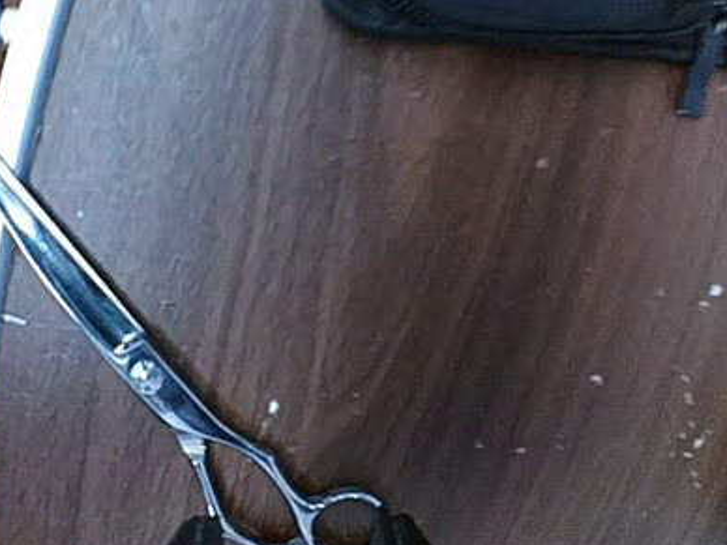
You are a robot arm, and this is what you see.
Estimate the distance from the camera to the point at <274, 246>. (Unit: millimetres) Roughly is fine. 145
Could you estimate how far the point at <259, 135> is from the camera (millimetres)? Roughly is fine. 139
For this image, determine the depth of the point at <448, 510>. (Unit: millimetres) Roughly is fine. 168
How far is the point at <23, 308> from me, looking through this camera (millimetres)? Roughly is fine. 140
